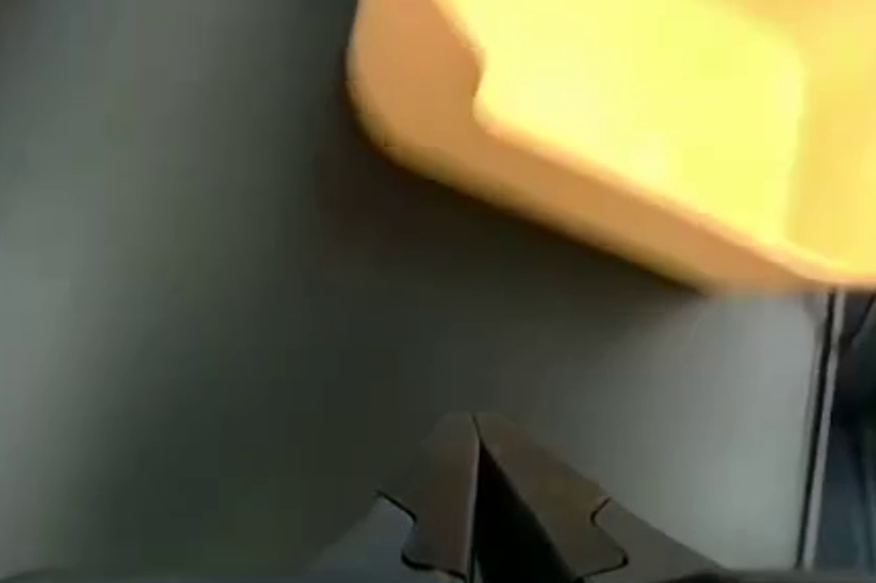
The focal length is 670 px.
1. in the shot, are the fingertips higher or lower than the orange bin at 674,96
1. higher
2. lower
2
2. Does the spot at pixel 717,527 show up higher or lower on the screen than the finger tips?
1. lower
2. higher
1
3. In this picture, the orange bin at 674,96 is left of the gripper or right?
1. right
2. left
1
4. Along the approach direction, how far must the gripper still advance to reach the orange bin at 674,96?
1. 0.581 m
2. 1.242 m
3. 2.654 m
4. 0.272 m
4
